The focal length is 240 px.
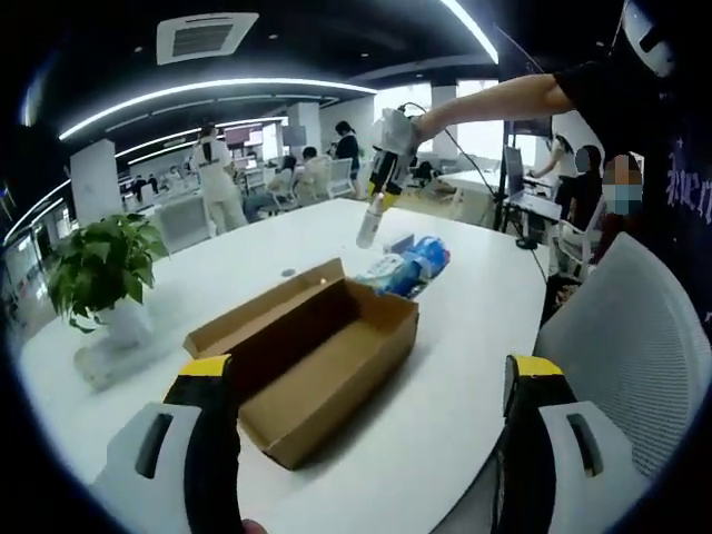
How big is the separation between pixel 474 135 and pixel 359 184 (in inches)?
108.07

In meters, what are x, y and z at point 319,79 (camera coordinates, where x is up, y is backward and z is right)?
(3.983, -4.080, -1.053)

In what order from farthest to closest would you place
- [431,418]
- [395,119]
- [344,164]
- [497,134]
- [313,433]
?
[497,134] > [344,164] > [395,119] > [431,418] > [313,433]

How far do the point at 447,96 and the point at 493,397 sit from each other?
574.8cm

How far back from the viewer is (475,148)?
4.22 m

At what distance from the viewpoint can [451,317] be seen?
439 millimetres

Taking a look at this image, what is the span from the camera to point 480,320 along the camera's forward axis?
422 millimetres

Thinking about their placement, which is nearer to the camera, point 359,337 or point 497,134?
point 359,337

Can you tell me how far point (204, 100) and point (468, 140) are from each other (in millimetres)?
5910

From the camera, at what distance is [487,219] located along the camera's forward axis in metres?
2.79

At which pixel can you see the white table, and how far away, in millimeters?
(467, 367), 327 millimeters

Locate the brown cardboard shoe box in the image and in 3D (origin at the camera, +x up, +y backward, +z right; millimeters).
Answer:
(317, 352), at (-159, -372, -84)

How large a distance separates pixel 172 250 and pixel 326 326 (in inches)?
68.73

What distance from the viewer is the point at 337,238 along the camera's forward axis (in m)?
0.82

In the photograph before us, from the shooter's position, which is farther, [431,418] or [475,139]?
[475,139]

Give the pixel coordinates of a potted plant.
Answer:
(100, 266)

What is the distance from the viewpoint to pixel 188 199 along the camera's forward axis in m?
1.35

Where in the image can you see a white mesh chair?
[634, 334]

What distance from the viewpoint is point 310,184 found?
3.20 m

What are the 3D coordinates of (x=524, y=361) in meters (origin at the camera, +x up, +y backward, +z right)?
(-0.049, -0.086, 0.075)

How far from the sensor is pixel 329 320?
0.41m
